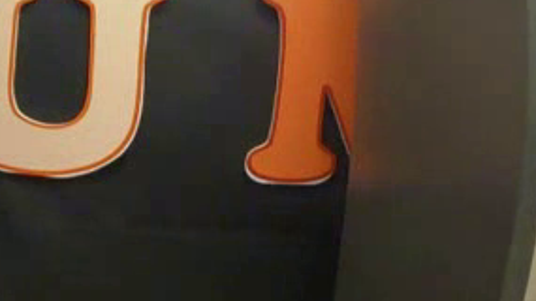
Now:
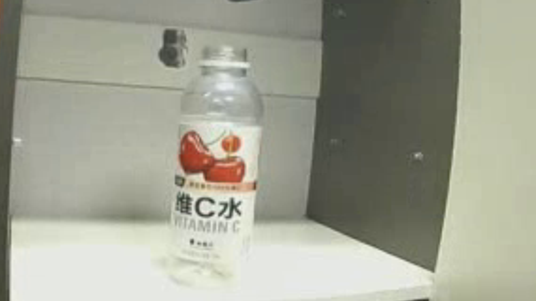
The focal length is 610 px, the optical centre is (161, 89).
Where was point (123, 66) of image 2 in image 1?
hidden
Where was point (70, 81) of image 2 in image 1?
hidden
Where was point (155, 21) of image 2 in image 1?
hidden
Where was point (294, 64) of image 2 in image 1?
out of view
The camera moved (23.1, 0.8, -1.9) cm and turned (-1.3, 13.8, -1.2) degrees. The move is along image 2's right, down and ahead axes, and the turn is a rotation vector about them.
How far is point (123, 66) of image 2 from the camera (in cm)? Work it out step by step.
Match in image 1: hidden, so can't triangulate
Depth by eye ≈ 68.1 cm
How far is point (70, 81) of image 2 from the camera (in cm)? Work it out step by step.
Match in image 1: hidden, so can't triangulate
Depth by eye ≈ 67.1 cm
